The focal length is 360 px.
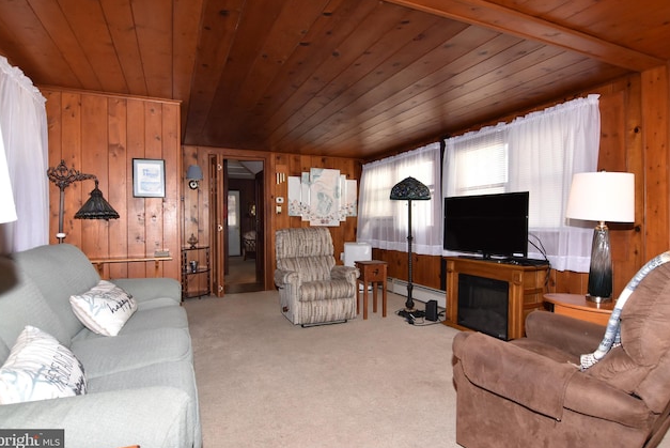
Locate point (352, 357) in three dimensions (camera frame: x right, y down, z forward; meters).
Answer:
(0.14, 1.11, 2.99)

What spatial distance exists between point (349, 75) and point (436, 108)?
1.21 metres

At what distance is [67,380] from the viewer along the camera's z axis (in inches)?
46.6

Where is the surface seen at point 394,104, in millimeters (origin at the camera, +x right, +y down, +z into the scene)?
(577, -1156, 3483)

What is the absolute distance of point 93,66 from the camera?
8.72 feet

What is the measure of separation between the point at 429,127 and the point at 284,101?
1876 millimetres

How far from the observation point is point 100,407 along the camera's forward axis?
3.10ft

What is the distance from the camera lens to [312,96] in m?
3.28

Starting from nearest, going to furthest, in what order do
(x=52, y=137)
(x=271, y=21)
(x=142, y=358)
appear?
1. (x=142, y=358)
2. (x=271, y=21)
3. (x=52, y=137)

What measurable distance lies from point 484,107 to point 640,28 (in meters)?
1.52

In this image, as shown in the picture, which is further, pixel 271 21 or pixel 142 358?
pixel 271 21

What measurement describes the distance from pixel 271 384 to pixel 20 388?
1666 mm

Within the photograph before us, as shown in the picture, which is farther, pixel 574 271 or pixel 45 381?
pixel 574 271

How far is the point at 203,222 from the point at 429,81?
3.95 metres

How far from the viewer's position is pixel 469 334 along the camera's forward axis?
165 centimetres

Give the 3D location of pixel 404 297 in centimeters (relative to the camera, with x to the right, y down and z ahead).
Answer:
(102, 108, 528)

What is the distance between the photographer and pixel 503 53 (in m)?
2.41

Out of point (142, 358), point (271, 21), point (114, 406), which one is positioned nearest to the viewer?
point (114, 406)

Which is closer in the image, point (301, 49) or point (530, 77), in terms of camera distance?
point (301, 49)

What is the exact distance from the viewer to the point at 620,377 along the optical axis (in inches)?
50.0

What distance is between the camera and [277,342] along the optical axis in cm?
336

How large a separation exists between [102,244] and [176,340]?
197 cm

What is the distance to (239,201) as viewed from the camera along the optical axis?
33.5ft
